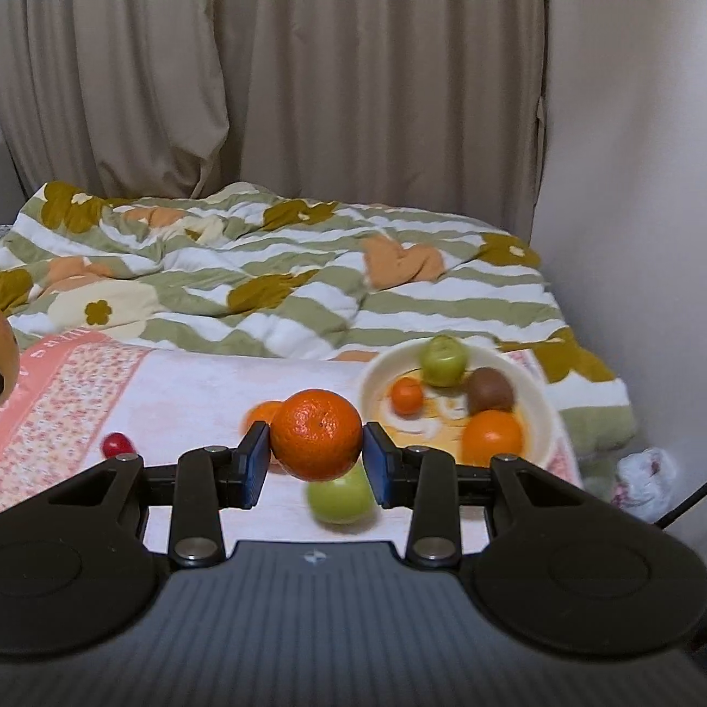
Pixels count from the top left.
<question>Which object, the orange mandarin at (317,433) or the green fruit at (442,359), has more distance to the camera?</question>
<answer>the green fruit</answer>
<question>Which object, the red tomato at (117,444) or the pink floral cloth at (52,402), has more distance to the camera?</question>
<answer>the pink floral cloth</answer>
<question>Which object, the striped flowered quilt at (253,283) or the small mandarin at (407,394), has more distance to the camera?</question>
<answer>the striped flowered quilt</answer>
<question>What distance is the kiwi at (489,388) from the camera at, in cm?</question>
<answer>~35.9 cm</answer>
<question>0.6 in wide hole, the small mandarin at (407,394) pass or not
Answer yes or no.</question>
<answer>no</answer>
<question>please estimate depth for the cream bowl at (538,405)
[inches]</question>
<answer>~14.2 in</answer>
